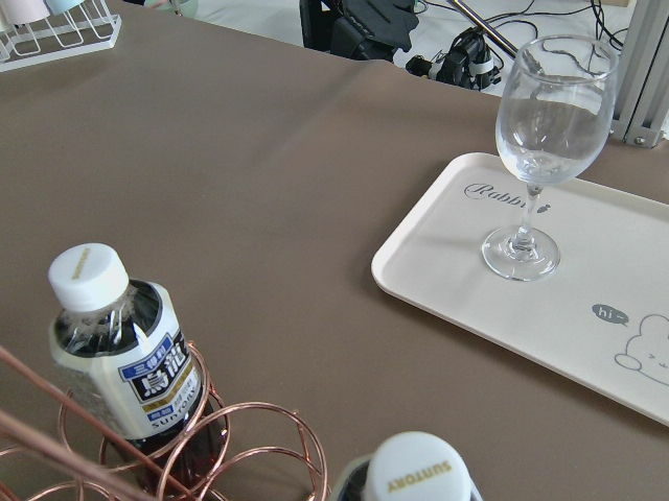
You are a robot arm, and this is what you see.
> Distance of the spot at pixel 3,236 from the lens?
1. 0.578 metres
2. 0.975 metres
1. 0.578 metres
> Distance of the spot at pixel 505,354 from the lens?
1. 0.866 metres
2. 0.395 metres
2. 0.395 metres
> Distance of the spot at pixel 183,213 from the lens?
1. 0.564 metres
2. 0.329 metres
1. 0.564 metres
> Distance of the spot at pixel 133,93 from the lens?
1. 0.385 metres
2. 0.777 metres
2. 0.777 metres
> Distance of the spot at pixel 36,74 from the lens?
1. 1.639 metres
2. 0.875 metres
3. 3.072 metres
2. 0.875 metres
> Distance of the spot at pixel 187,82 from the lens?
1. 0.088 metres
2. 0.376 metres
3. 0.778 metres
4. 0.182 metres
3. 0.778 metres
